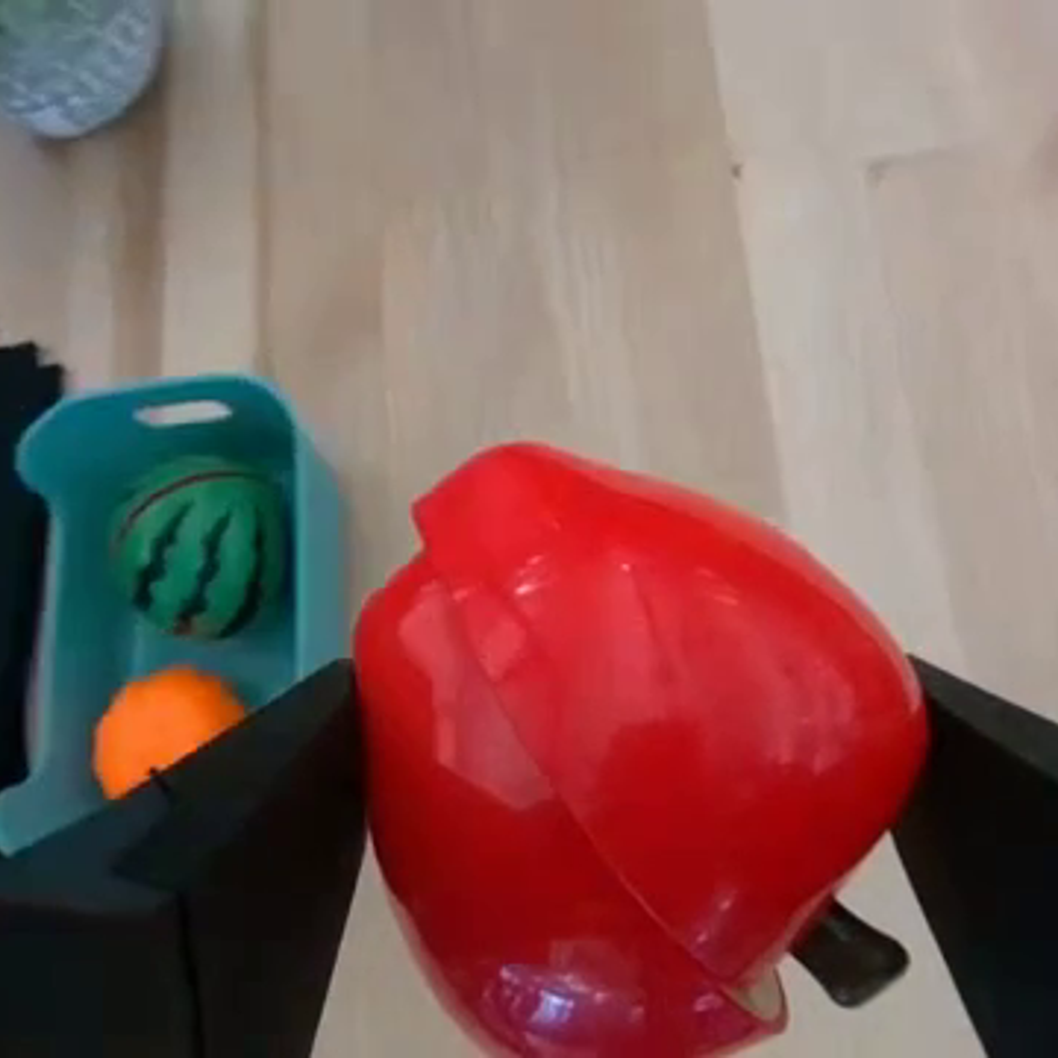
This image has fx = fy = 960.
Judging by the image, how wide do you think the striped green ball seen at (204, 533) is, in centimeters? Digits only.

5.2

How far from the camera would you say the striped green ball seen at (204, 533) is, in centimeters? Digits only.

29.9

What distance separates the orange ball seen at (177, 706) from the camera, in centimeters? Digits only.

30.3

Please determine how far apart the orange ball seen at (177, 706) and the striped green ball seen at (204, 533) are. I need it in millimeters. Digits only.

56

